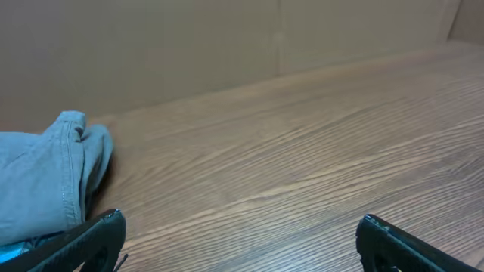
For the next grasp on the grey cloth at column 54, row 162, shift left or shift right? left
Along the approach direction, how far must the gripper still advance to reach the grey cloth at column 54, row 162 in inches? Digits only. 6.4
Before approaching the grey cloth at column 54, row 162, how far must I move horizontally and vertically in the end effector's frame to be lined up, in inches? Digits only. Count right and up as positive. -8.4, -2.9
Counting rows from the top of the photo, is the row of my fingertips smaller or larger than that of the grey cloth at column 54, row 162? larger
